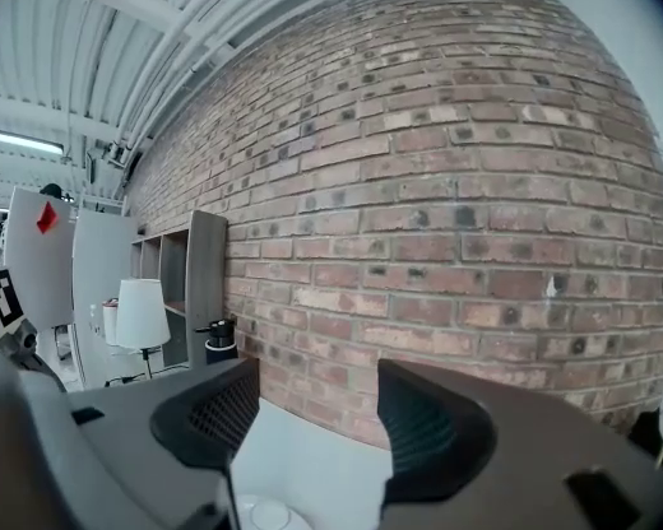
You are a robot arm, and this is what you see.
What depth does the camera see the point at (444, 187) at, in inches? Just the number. 13
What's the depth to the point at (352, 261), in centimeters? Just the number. 42
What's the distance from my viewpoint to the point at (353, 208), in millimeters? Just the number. 419
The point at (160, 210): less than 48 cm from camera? No.
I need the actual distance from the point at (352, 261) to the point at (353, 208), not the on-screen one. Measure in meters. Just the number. 0.12
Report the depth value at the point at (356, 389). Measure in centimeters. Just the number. 39
